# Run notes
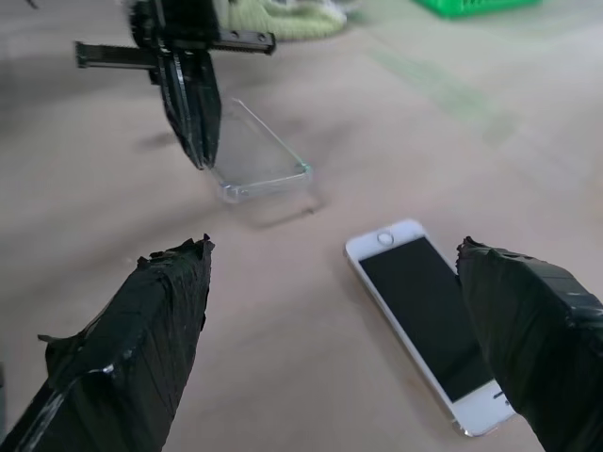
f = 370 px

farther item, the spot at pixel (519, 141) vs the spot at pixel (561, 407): The spot at pixel (519, 141)
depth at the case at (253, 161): 25 cm
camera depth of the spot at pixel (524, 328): 7 cm
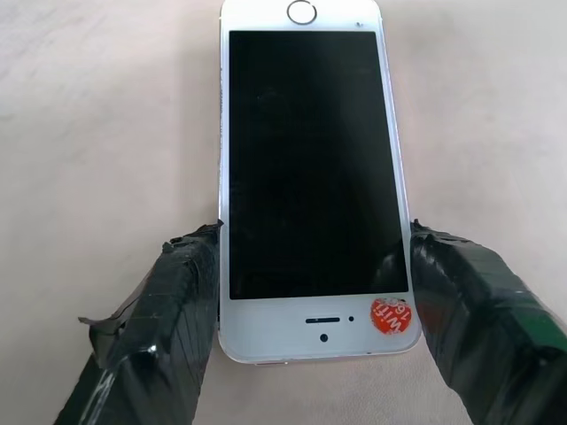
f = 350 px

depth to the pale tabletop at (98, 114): 12 cm
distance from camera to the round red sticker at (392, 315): 9 cm
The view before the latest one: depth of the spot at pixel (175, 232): 22 cm
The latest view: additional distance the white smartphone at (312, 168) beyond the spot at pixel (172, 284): 4 cm
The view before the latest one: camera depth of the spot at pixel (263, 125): 28 cm
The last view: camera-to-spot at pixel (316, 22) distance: 12 cm
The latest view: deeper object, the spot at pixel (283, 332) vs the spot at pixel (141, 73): The spot at pixel (141, 73)
